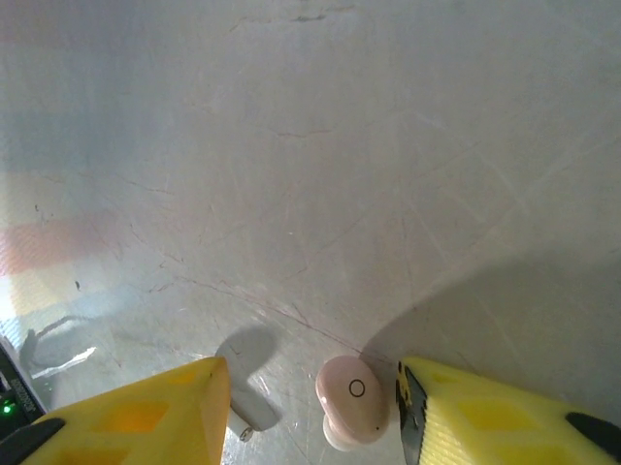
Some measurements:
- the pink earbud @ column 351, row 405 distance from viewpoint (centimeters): 9.1
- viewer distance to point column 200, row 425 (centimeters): 7.4
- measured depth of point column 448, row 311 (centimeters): 8.3
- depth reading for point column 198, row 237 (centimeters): 13.5
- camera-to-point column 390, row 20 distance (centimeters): 7.7
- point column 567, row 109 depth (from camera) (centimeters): 6.2
